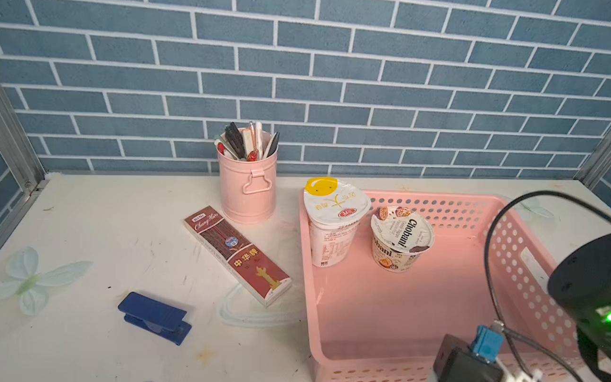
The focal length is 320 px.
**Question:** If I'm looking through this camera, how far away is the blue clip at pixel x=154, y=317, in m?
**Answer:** 0.365m

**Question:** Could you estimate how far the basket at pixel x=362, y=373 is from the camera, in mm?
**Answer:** 316mm

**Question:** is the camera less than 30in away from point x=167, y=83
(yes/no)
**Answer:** yes

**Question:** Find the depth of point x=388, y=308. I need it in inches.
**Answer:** 16.8in

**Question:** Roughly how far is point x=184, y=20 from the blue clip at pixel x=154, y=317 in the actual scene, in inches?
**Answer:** 15.7in

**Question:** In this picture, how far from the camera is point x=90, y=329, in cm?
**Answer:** 37.8cm

